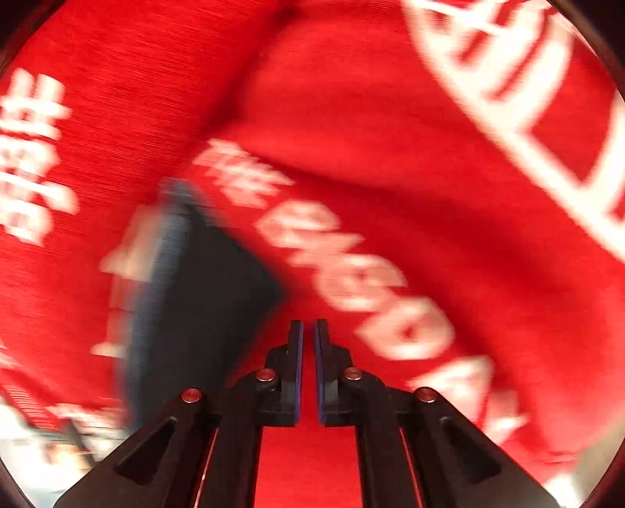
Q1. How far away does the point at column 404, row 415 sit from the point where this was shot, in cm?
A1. 6.4 centimeters

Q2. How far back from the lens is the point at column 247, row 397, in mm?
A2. 66 millimeters

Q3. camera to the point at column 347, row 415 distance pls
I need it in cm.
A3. 6.6 centimeters

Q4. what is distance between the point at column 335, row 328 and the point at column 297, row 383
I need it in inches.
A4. 1.7 inches

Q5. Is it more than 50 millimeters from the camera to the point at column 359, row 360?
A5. yes

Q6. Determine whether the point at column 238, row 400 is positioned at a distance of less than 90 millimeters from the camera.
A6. yes

